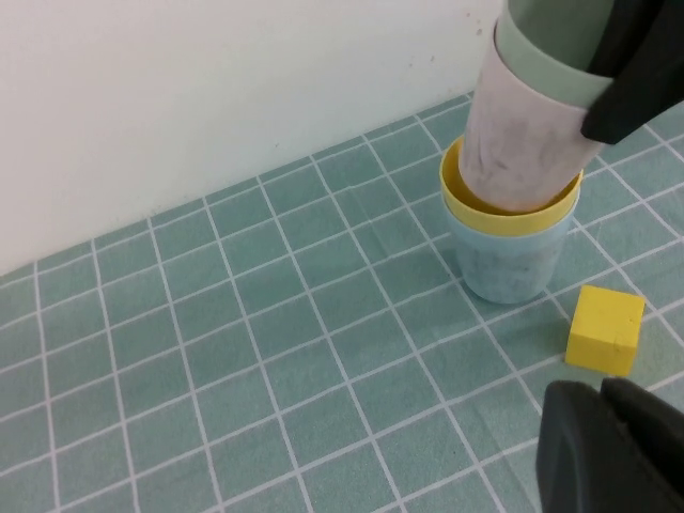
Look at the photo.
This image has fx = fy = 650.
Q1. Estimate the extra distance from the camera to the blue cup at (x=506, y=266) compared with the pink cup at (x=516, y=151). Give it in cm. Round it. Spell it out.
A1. ten centimetres

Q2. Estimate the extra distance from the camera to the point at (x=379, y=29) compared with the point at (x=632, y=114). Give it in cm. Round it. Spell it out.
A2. twenty-six centimetres

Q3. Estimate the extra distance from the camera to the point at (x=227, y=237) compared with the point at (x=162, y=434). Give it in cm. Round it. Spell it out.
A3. ten centimetres

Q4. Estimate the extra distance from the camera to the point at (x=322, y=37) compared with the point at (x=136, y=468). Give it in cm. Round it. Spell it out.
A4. eight centimetres

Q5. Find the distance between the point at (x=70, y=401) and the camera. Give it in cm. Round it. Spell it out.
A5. forty-four centimetres

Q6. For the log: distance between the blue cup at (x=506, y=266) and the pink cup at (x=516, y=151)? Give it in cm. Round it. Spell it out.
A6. eleven centimetres

